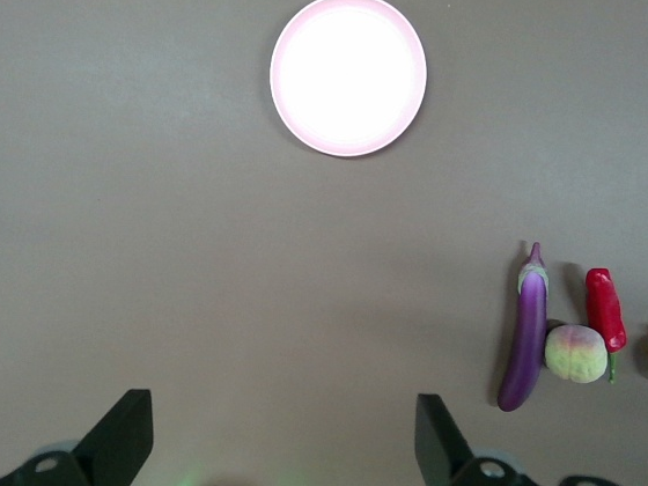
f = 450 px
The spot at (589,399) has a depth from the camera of 676 millimeters.
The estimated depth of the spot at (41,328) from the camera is 649 millimeters.
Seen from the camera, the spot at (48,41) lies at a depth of 582 millimeters.
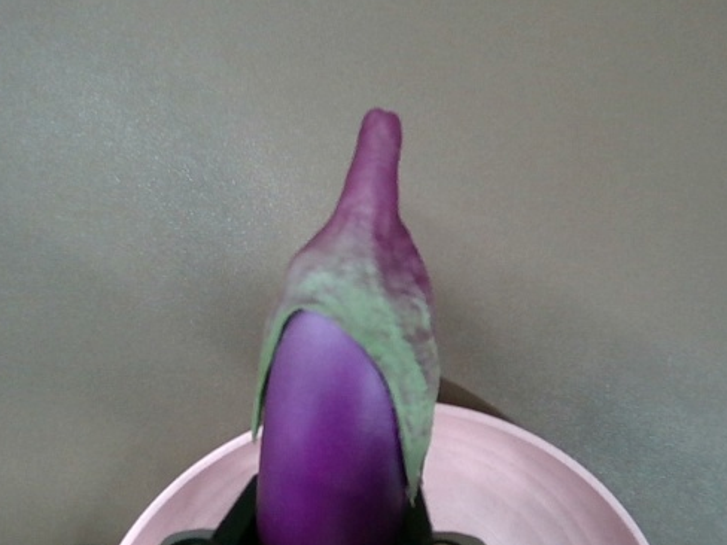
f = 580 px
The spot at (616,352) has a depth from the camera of 203 millimeters.
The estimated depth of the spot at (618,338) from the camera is 204 millimeters.
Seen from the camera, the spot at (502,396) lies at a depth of 201 millimeters.
